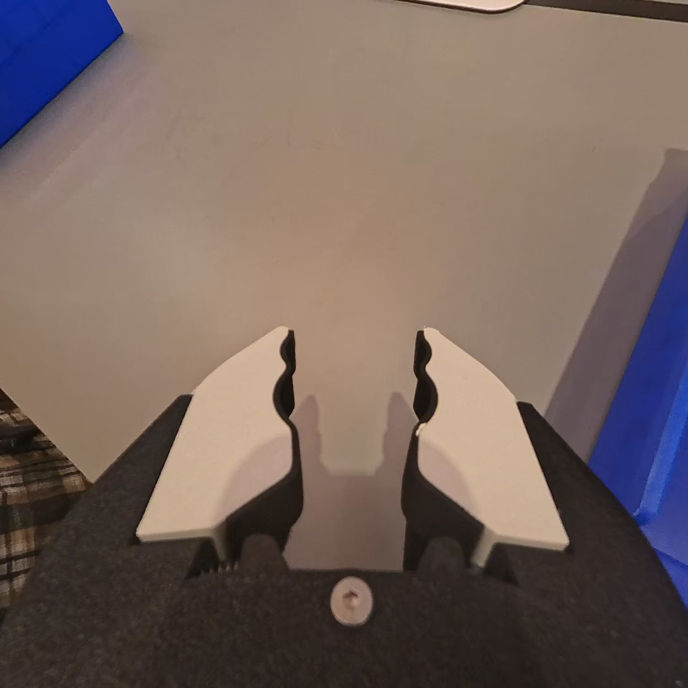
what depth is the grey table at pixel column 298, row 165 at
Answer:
approximately 340 mm
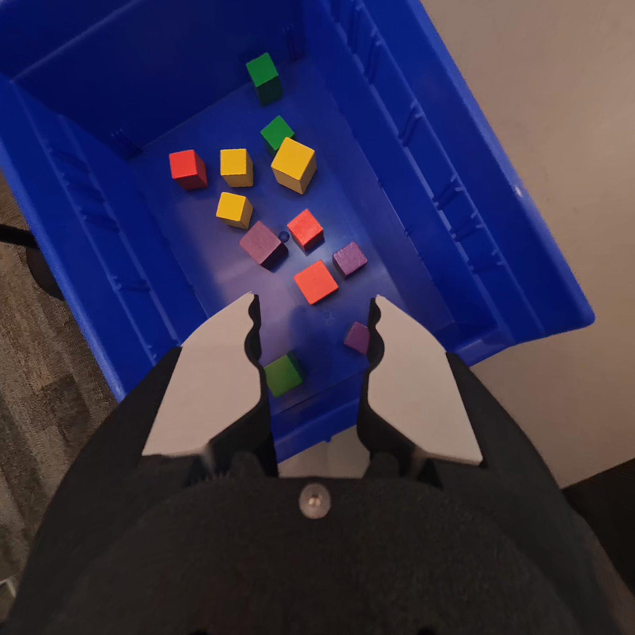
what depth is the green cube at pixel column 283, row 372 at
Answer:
approximately 201 mm
